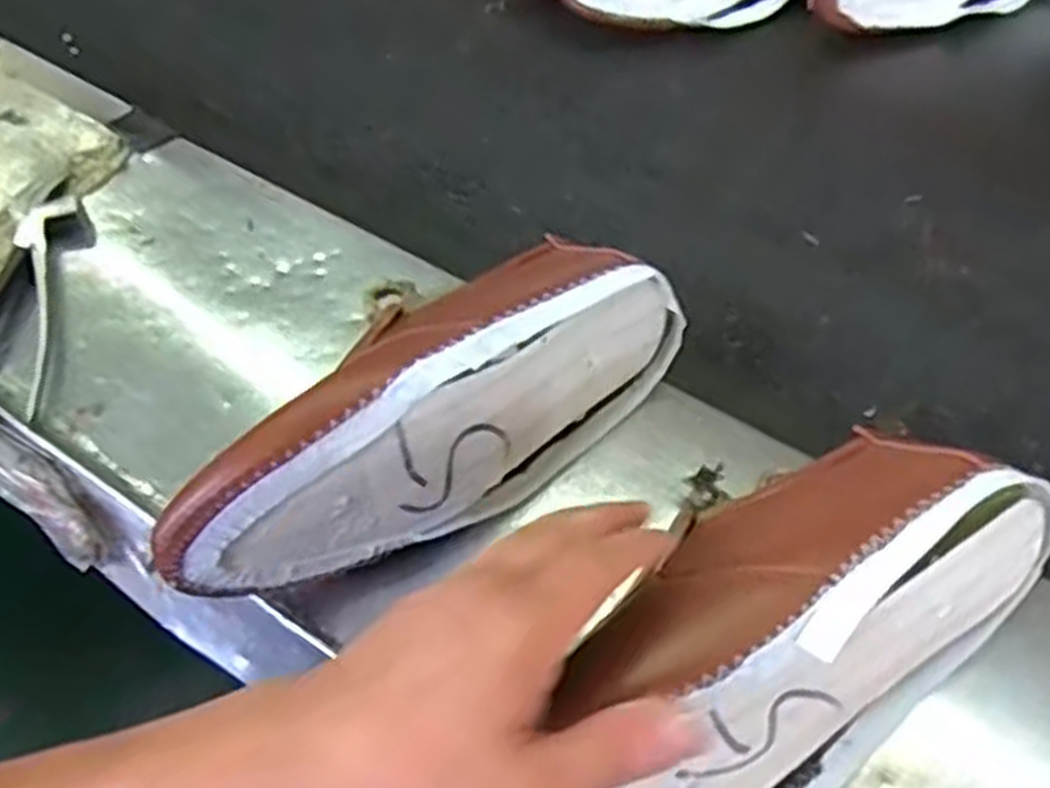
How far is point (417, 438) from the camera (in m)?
0.406
